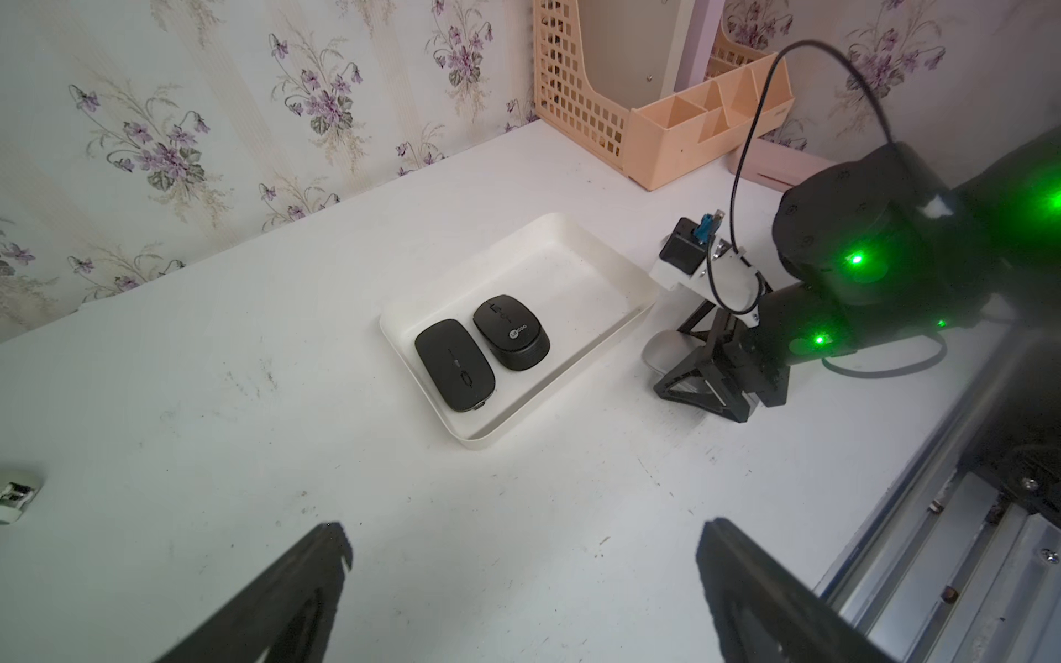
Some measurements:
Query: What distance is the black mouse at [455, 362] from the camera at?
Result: 38.3 centimeters
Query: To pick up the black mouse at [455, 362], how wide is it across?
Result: 5.6 centimeters
